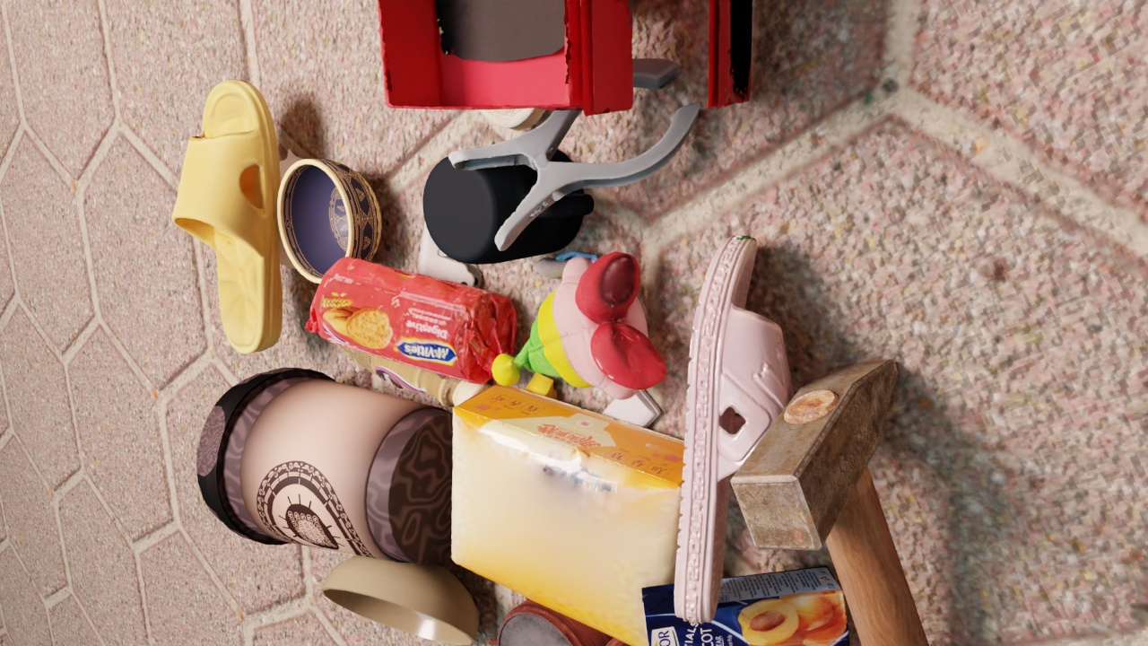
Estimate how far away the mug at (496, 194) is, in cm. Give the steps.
Edges: (423, 192), (592, 211)
Actual size across the view ~ 12.4 cm
Apparent size = sqrt((592 - 423)**2 + (211 - 192)**2) = 170 px
Focal length ~ 820 px
Depth = focal length * actual size / apparent size = 820 * 12.4 / 170 = 59.8 cm
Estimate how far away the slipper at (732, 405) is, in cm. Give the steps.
Edges: (737, 237), (710, 620)
Actual size across the view ~ 23.4 cm
Apparent size = sqrt((737 - 710)**2 + (620 - 237)**2) = 384 px
Depth = focal length * actual size / apparent size = 820 * 23.4 / 384 = 50.0 cm
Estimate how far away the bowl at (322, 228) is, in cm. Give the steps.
Edges: (316, 159), (316, 284)
Actual size across the view ~ 11.6 cm
Apparent size = 284 - 159 = 125 px
Depth = focal length * actual size / apparent size = 820 * 11.6 / 125 = 76.1 cm
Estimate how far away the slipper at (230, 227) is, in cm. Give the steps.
Edges: (235, 132), (242, 353)
Actual size across the view ~ 21.1 cm
Apparent size = sqrt((242 - 235)**2 + (353 - 132)**2) = 221 px
Depth = focal length * actual size / apparent size = 820 * 21.1 / 221 = 78.3 cm
